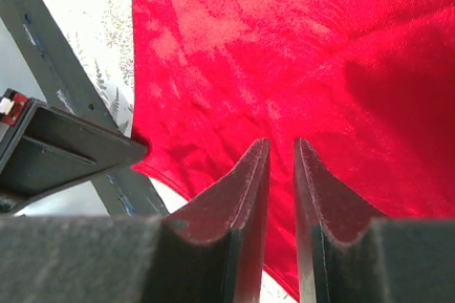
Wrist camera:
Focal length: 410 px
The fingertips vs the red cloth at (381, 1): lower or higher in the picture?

Lower.

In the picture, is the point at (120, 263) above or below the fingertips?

Below.

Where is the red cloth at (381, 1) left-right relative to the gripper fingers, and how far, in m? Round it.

Right: 0.04m.

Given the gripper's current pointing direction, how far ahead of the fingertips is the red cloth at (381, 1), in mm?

41mm.

